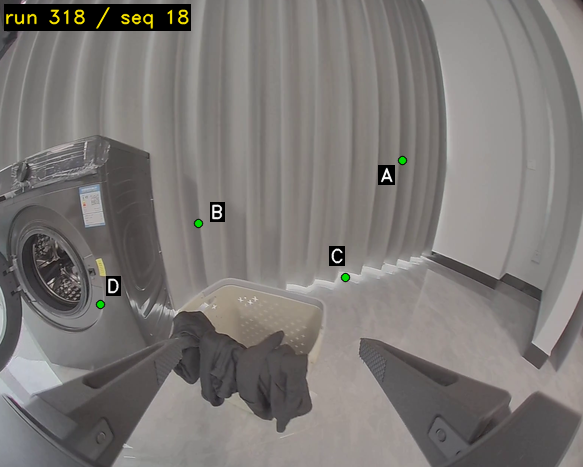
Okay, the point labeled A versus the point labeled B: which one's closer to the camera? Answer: point labeled B
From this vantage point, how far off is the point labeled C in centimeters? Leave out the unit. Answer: 142
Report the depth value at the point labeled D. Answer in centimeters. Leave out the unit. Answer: 41
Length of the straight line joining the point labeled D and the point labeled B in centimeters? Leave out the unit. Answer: 55
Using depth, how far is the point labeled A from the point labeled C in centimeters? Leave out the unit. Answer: 95
